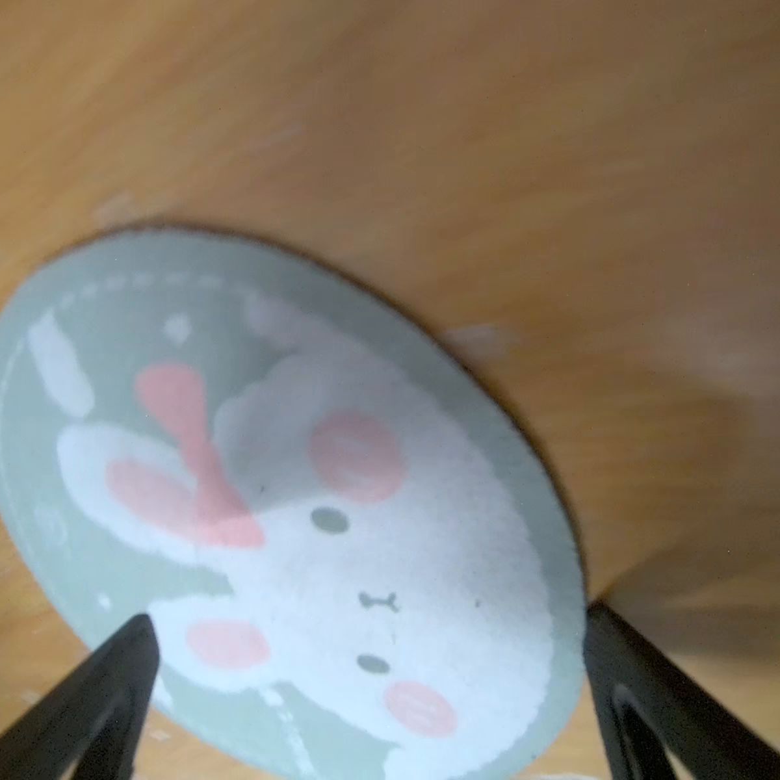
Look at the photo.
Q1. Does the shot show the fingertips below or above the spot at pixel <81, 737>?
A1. Above

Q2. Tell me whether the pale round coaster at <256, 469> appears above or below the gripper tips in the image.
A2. Above

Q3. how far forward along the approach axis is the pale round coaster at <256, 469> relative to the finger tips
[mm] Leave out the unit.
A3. 18

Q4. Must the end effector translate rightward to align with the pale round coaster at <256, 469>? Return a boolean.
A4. False

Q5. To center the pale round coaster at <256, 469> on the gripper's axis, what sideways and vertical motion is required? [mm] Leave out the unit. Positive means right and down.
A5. (-23, -28)

